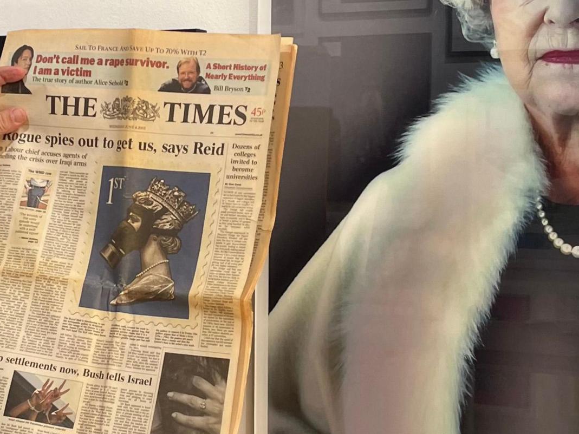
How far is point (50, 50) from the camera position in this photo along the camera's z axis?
105cm

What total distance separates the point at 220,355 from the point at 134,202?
0.56ft

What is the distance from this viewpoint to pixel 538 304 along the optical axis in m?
1.05

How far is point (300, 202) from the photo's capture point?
1117 mm

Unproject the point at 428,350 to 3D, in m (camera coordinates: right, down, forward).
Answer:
(0.13, 0.13, 1.08)

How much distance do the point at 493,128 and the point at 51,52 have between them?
0.43 meters

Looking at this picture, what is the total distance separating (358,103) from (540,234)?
21cm

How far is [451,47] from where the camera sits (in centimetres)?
107

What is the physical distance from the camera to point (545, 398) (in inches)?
41.5

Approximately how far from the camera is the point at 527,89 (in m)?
1.05

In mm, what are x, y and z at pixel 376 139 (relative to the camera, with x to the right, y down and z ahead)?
(84, -76, 1095)

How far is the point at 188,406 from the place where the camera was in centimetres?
97

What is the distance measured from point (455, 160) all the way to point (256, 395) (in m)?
0.31

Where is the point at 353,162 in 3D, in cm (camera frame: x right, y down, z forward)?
(6, -5, 110)

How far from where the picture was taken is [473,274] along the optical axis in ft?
3.50

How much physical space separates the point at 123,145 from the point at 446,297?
0.34 metres

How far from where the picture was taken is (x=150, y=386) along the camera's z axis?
0.98 meters

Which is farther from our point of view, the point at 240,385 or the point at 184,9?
the point at 184,9

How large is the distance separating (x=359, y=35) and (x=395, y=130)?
10 centimetres
